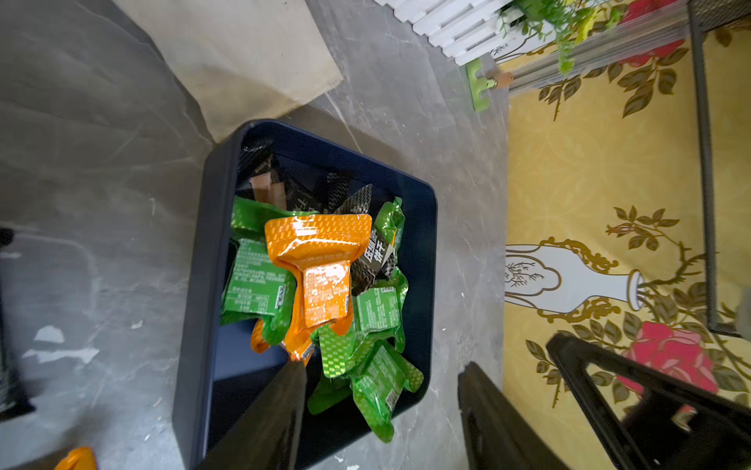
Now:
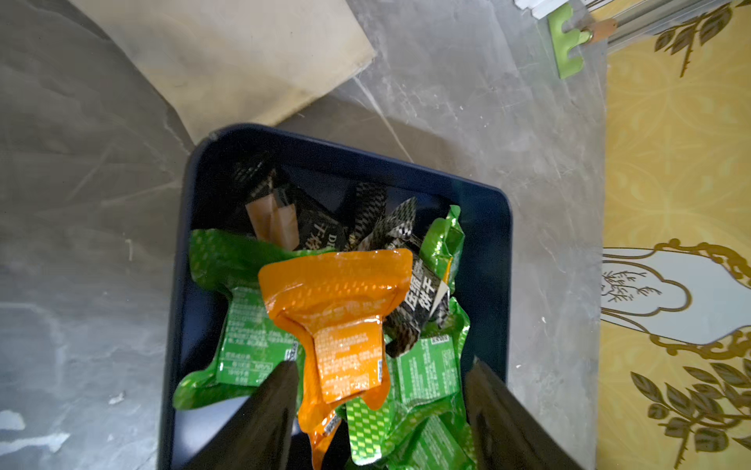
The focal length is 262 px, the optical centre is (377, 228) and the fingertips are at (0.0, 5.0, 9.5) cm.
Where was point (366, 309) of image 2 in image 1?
[338, 257]
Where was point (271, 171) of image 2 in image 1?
[270, 155]
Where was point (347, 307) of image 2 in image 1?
[325, 254]
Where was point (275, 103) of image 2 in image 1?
[270, 106]
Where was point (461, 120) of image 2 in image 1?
[403, 134]
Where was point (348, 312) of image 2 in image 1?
[326, 258]
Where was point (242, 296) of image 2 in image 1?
[246, 245]
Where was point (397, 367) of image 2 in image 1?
[357, 305]
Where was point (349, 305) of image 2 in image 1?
[326, 253]
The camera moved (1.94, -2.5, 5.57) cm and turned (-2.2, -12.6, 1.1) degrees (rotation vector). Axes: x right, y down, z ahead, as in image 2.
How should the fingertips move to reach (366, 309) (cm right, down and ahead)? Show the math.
Same point in image 1: (338, 257)
Lens distortion: small
Without the rotation = (338, 257) rotated by (2.2, 12.6, -1.1) degrees = (396, 247)
Shift in y = 247 − 309 = -62 px
Pixels from centre = 247 − 228 = 19 px
Depth = (focal length × move down − pixels from centre × move ahead) / shift = (262 × (-2.5) − 19 × 5.57) / (-62) = (-655 − 105.83) / (-62) = -760.83 / (-62) = 12.3 cm
Right of the camera ≈ -0.5 cm
Down from the camera ≈ 3.6 cm
From the fingertips = (right, down, depth) − fingertips = (-0.5, 3.6, 12.3) − (0.0, 5.0, 9.5) = (-0.5, -1.4, 2.8) cm
Would the fingertips close on that exact spot? no
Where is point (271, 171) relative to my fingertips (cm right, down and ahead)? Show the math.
Same point in image 1: (270, 155)
Lens distortion: small
Without the rotation = (270, 155) rotated by (2.2, 12.6, -1.1) degrees = (330, 150)
Shift in x = 330 − 271 = 59 px
Pixels from centre = 330 − 377 = -47 px
Depth = (focal length × move right − pixels from centre × move ahead) / shift = (262 × 1.94 − (-47) × 5.57) / 59 = (508.28 − (-261.79)) / 59 = 770.07 / 59 = 13.1 cm
Right of the camera = (x − centre x) × depth / focal length = (271 − 377) × 13.1 / 262 = -5.3 cm
Down from the camera = (y − centre y) × depth / focal length = (171 − 228) × 13.1 / 262 = -2.8 cm
From the fingertips = (right, down, depth) − fingertips = (-5.3, -2.8, 13.1) − (0.0, 5.0, 9.5) = (-5.3, -7.8, 3.6) cm
Would the fingertips close on that exact spot? no
